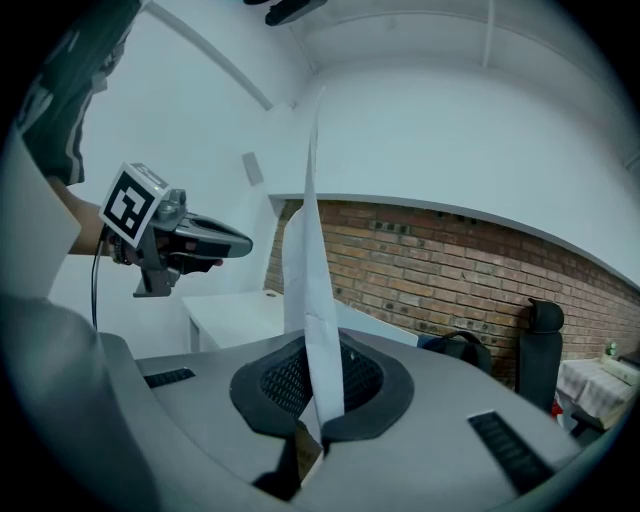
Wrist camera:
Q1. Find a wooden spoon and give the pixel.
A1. No wooden spoon in view

Q2. What distance separates the brick wall seen at (x=450, y=270) from the camera? Roughly is fine.
A2. Approx. 0.60 m

Q3. How far off is the point at (x=247, y=179) from whoever took this picture? Roughly is fine.
A3. Approx. 0.86 m

